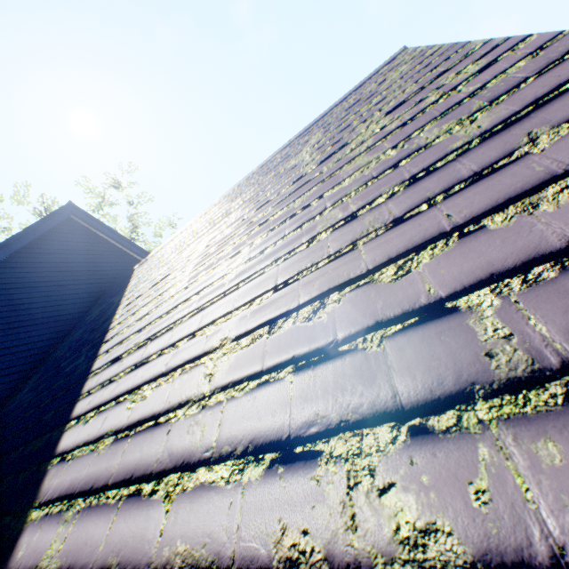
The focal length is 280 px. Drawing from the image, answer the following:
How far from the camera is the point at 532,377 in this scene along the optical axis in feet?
2.35

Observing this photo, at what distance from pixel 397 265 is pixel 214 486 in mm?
1202

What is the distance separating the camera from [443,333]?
3.10 ft

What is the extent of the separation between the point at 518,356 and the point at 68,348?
299 inches

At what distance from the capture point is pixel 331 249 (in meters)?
1.80

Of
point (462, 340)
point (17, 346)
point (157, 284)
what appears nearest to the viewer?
point (462, 340)

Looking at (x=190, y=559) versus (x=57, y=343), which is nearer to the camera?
(x=190, y=559)

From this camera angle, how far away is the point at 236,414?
51.8 inches

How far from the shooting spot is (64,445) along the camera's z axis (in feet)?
7.93

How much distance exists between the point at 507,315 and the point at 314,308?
2.69 feet

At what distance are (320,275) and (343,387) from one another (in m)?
0.76

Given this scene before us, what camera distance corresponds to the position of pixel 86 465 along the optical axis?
1918 mm

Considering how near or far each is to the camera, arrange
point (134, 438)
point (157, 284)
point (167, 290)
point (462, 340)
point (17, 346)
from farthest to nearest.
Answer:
point (17, 346)
point (157, 284)
point (167, 290)
point (134, 438)
point (462, 340)

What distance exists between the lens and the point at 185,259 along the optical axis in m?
4.61

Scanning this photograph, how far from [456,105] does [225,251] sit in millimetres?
2526

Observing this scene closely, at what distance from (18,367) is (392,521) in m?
9.50

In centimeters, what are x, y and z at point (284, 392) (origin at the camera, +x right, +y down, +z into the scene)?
(0, 46, 122)

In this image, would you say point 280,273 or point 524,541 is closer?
point 524,541

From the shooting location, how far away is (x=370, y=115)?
3.40m

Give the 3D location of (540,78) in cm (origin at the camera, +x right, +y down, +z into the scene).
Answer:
(145, -117, 161)

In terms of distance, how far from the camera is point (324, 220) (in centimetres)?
218

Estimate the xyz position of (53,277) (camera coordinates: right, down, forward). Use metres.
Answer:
(-7.02, -0.20, 8.66)

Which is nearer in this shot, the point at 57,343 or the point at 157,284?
the point at 157,284
